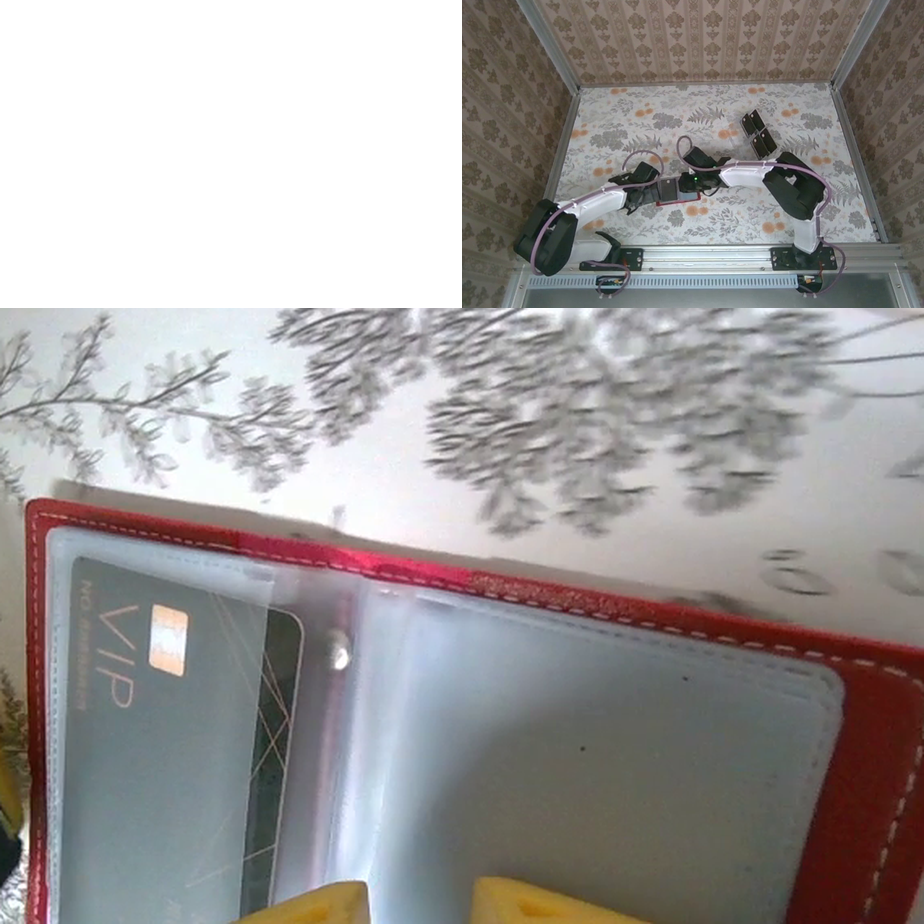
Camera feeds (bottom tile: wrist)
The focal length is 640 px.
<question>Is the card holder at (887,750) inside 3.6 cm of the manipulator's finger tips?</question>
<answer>No.</answer>
